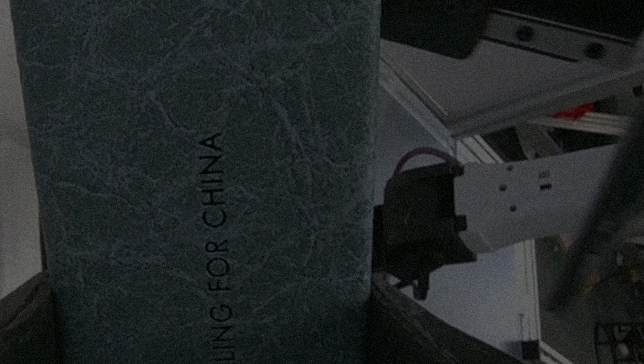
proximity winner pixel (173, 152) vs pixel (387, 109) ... Pixel (173, 152).
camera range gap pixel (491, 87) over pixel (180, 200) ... 74.0 cm.
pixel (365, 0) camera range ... 10.8 cm.
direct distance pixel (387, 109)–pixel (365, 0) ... 68.3 cm.
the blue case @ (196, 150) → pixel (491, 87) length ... 78.8 cm.
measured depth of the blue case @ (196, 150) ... 10.9 cm.
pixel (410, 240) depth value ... 51.6 cm.
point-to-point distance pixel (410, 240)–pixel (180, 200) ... 41.9 cm.
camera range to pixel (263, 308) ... 11.9 cm.
